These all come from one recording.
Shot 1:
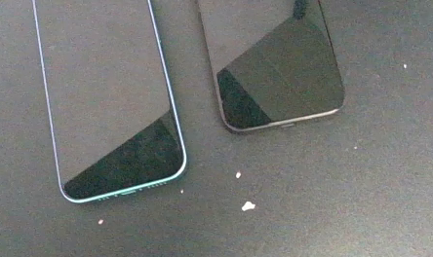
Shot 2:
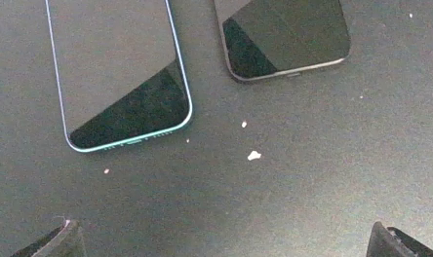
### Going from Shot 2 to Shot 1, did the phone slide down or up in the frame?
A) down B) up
A

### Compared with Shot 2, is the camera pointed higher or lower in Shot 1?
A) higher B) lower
A

